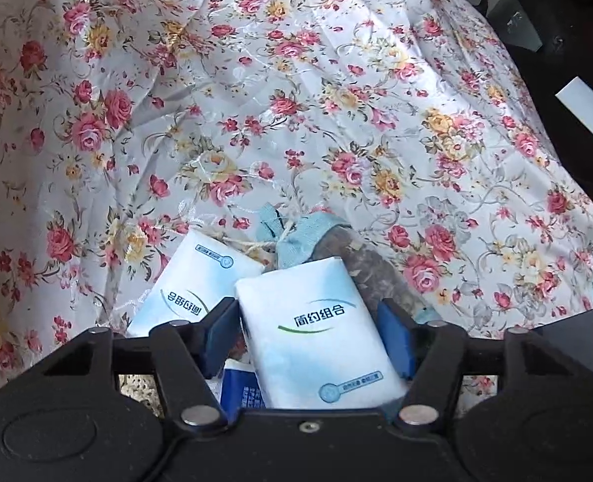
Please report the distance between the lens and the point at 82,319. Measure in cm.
approx. 19.5 cm
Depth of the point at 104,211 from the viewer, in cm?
approx. 22.0 cm
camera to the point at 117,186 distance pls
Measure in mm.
approx. 226 mm
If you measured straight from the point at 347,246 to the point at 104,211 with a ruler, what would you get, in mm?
approx. 157 mm
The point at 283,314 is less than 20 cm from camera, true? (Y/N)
Y
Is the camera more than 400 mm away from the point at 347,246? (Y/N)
N
